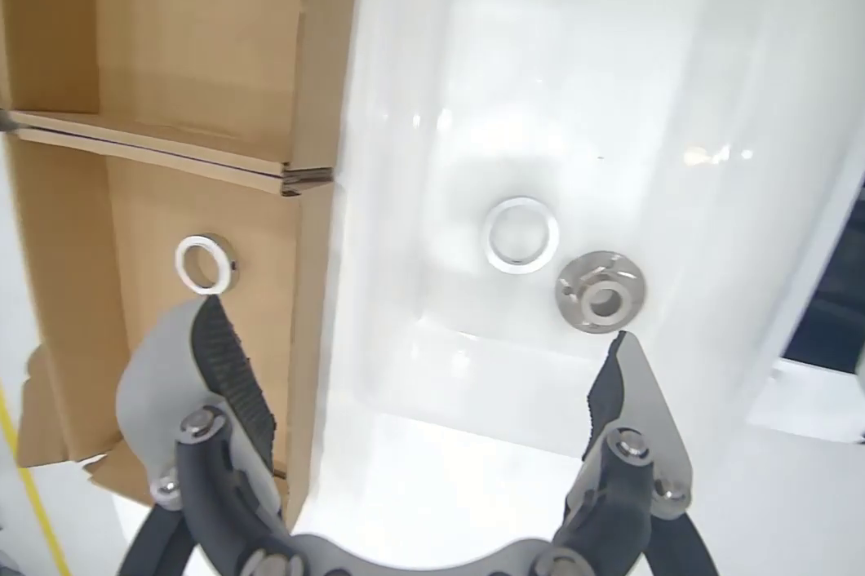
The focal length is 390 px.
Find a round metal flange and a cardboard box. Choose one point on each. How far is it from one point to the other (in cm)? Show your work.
Round metal flange: at (599, 292), depth ≈ 24.2 cm
Cardboard box: at (153, 43), depth ≈ 26.4 cm
Offset in the image plane ≈ 35.1 cm
Depth offset = 26.4 - 24.2 = 2.2 cm
Total distance = sqrt(offset in the image plane^2 + depth offset^2) = sqrt(35.1^2 + 2.2^2) = 35.2 cm
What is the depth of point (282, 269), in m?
0.30
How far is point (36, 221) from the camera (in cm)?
28.1
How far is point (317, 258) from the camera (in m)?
0.27
